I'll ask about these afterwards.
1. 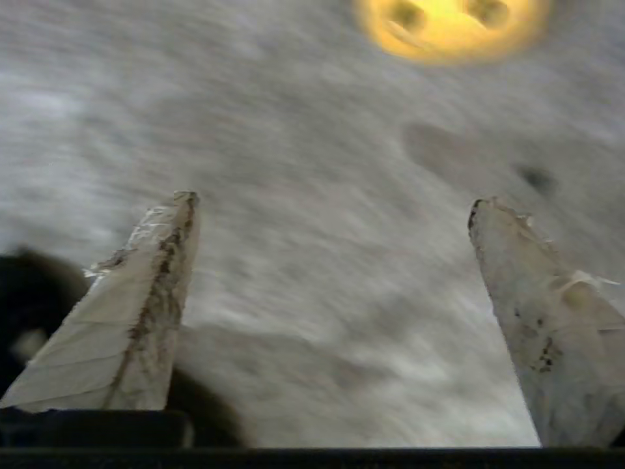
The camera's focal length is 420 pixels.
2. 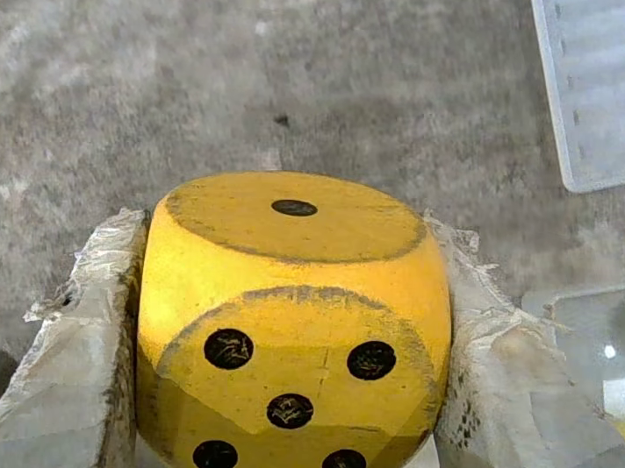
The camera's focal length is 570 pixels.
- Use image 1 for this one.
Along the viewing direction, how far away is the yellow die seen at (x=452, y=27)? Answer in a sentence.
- I'd estimate 12.6 cm.
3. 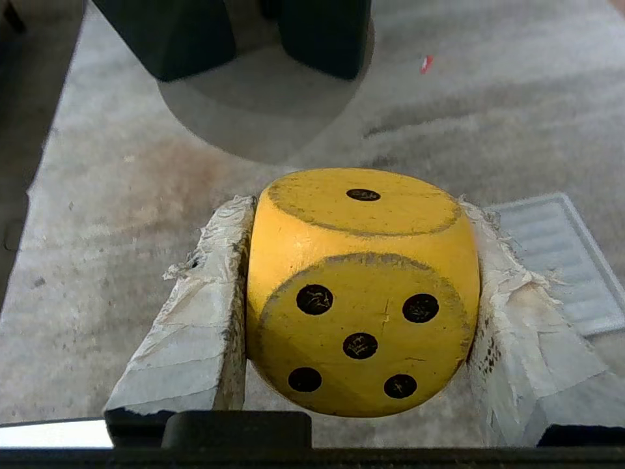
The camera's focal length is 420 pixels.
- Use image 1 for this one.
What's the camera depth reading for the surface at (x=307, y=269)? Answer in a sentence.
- It's roughly 28.0 cm from the lens.
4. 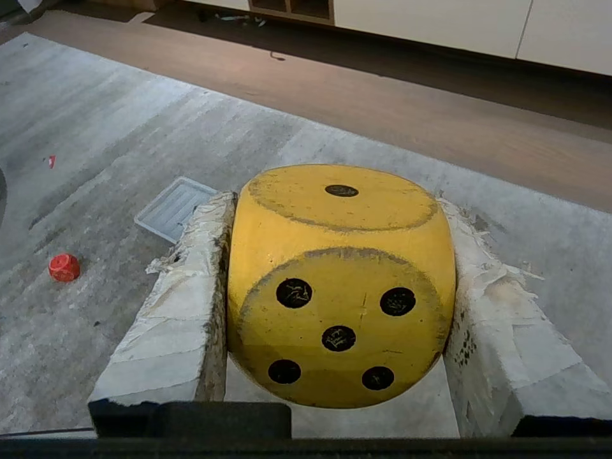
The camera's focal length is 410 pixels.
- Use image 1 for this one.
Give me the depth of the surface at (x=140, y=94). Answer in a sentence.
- The surface at (x=140, y=94) sits about 23.5 cm away.
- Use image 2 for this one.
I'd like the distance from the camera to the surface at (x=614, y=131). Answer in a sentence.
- The camera is 57.4 cm from the surface at (x=614, y=131).
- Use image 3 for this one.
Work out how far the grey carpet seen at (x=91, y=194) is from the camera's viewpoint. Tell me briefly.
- Roughly 97.7 cm.
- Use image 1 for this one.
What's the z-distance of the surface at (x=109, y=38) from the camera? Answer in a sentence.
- The camera is 21.8 cm from the surface at (x=109, y=38).
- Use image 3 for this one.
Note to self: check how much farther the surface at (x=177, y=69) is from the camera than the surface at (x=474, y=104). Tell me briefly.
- by 15.2 cm
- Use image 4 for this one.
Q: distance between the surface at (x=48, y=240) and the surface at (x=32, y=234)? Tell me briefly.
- About 6.4 cm.
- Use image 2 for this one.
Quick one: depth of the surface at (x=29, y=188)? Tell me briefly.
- Looks like 53.4 cm.
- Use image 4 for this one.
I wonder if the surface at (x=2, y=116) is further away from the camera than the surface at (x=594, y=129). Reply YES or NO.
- YES.
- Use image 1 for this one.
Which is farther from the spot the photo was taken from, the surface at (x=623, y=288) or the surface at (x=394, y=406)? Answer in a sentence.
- The surface at (x=394, y=406) is the farther one.
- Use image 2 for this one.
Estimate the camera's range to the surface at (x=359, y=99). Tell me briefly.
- 55.5 cm from the camera.
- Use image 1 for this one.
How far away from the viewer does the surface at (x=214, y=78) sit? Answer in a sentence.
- It's roughly 21.4 cm from the lens.
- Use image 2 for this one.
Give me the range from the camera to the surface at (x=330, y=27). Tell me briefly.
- Looks like 55.1 cm.
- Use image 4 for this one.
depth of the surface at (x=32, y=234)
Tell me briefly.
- 105.4 cm.
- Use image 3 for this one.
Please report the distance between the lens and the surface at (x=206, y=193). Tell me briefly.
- Somewhere near 93.4 cm.
